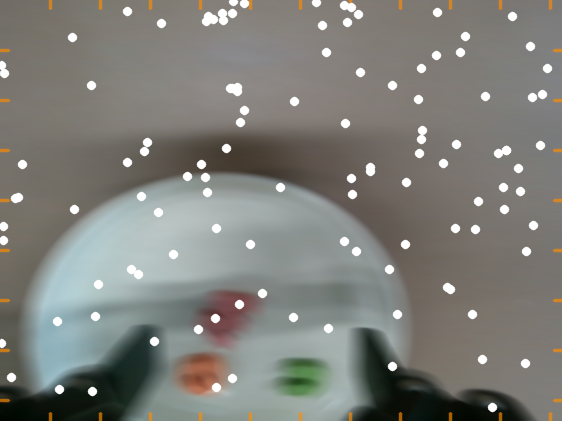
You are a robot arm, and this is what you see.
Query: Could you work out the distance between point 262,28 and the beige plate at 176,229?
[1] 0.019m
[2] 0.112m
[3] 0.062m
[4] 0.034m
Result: [2] 0.112m
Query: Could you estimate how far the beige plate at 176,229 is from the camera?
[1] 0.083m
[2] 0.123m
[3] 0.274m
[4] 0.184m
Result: [4] 0.184m
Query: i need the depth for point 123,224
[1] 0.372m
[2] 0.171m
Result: [2] 0.171m
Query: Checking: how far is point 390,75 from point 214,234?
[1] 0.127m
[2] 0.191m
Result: [1] 0.127m
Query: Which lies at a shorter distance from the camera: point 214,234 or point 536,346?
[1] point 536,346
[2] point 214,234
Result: [2] point 214,234
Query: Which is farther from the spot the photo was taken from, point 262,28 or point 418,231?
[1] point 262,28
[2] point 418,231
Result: [2] point 418,231
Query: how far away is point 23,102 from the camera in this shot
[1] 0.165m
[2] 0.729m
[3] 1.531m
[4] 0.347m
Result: [1] 0.165m
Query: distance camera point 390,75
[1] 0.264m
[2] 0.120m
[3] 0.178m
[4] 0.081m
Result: [3] 0.178m
